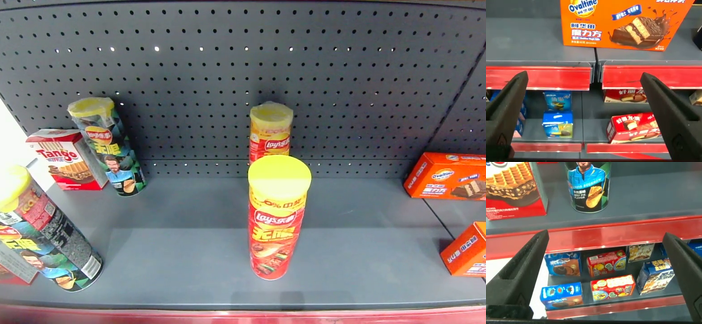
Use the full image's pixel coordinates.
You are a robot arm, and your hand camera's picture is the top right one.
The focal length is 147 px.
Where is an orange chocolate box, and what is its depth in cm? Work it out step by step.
Position in the image: (625, 22)
Opposite edges: (561, 25), (680, 25)
Size in the image = 680 − 561 = 119 px
Real size ≈ 18.2 cm
Depth = focal length × real size ÷ size in the image = 147 × 18.2 ÷ 119 = 22.5 cm
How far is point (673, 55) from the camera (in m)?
0.251
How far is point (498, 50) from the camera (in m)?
0.260
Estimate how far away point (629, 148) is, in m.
0.560
